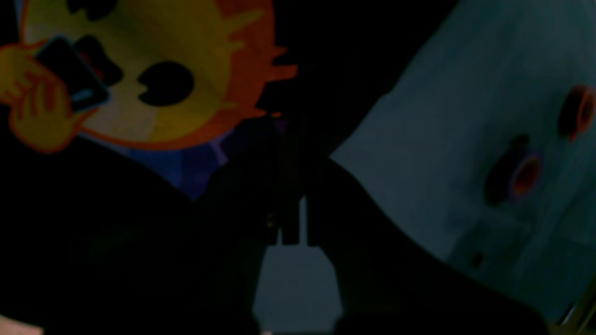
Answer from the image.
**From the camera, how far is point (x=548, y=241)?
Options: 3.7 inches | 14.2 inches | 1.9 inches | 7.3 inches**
14.2 inches

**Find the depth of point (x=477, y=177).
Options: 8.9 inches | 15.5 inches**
8.9 inches

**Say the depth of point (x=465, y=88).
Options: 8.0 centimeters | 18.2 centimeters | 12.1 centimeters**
18.2 centimeters

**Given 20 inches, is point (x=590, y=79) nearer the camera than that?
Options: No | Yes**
Yes

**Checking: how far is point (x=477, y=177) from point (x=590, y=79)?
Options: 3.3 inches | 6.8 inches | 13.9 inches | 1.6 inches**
6.8 inches

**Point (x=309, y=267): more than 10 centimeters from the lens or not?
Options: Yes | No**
Yes

